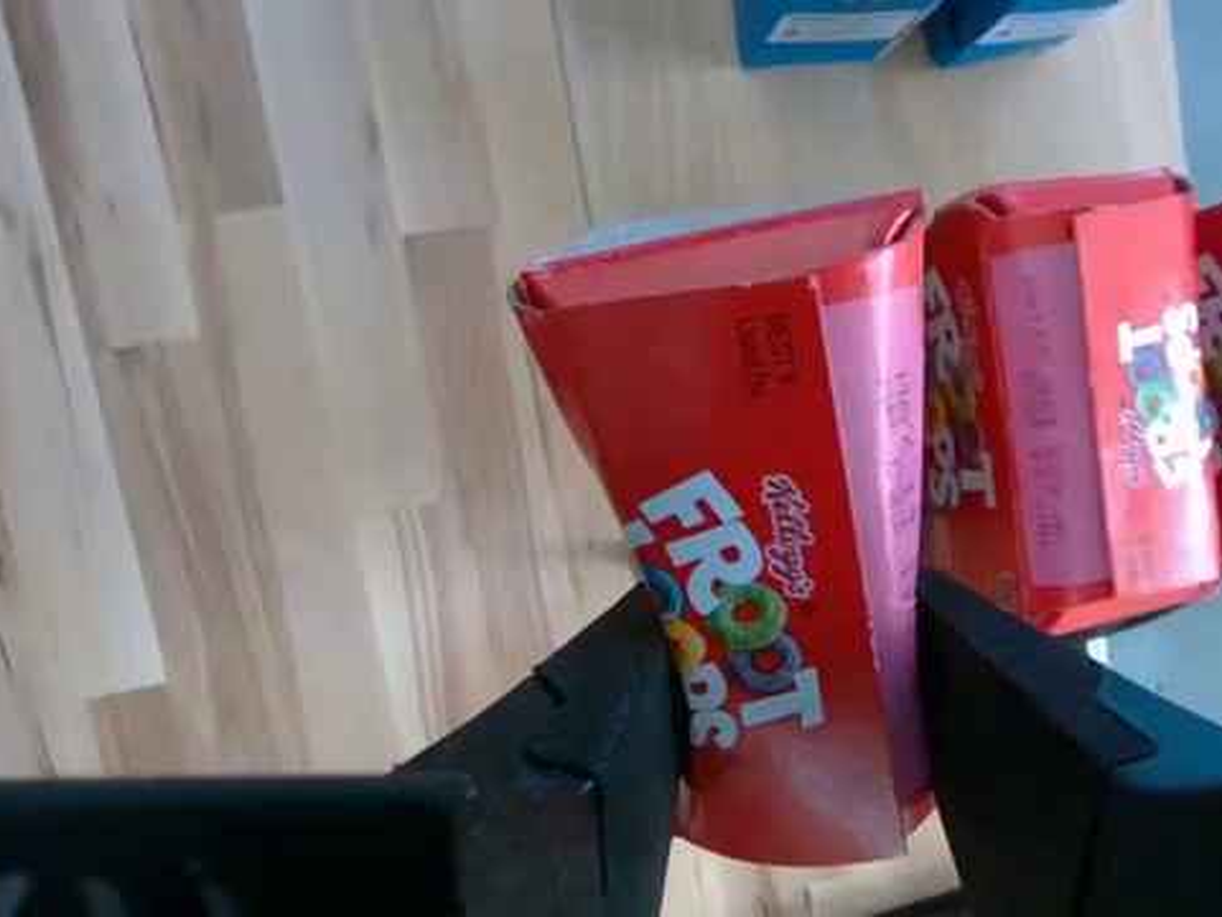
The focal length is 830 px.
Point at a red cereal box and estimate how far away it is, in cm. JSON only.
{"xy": [729, 355], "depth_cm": 7.7}
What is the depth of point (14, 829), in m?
0.035
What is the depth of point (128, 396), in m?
0.345
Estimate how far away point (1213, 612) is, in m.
1.485
